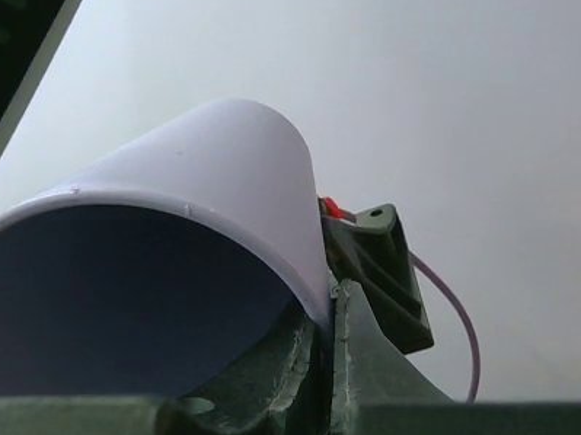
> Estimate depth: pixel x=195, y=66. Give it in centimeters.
66
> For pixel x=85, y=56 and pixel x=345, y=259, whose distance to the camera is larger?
pixel x=85, y=56
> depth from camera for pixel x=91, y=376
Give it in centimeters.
16
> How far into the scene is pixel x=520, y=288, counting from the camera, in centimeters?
64
